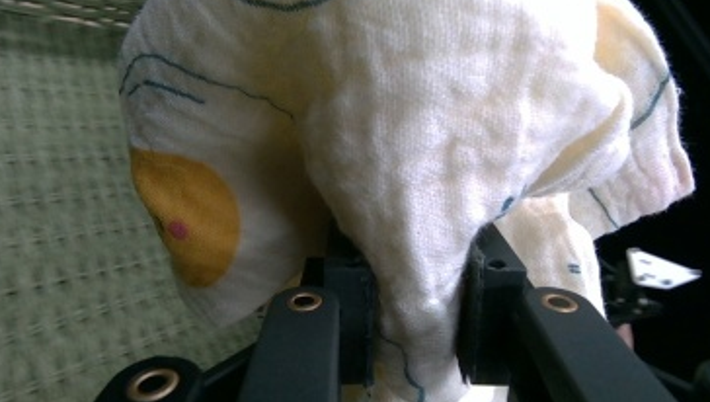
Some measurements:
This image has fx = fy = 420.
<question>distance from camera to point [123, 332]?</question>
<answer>Depth: 24.2 cm.</answer>
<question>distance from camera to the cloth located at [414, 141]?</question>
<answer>Depth: 7.1 cm.</answer>
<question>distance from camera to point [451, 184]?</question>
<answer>Depth: 7.5 cm.</answer>
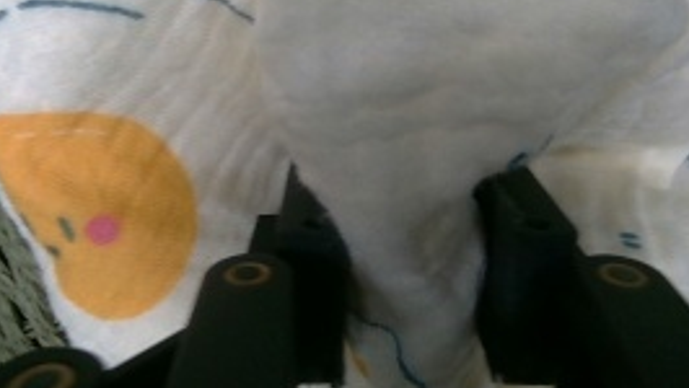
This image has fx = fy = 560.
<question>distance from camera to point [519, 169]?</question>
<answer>Depth: 9.0 cm.</answer>
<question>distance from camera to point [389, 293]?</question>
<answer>Depth: 8.3 cm.</answer>
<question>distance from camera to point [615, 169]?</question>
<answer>Depth: 10.2 cm.</answer>
